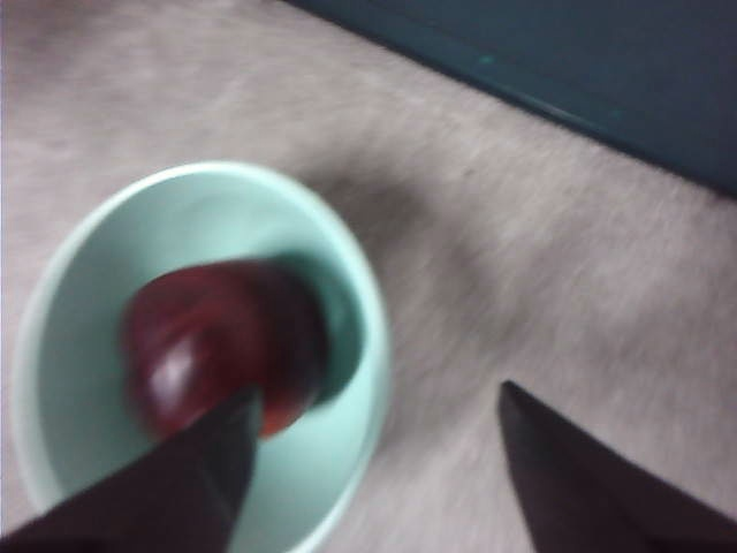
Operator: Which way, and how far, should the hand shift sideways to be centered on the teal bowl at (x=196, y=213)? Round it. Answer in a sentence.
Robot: Compared with the fingertips, the teal bowl sits off to the side by 0.06 m left.
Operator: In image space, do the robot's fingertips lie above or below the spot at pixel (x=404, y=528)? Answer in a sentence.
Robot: In the frame, the robot's fingertips are above the spot at pixel (x=404, y=528).
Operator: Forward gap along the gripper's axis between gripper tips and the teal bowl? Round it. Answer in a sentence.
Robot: The fingertips would draw even with the teal bowl after a forward move of 0.07 m.
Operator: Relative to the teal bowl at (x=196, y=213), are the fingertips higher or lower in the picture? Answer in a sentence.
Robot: In the picture, the fingertips appear lower than the teal bowl at (x=196, y=213).
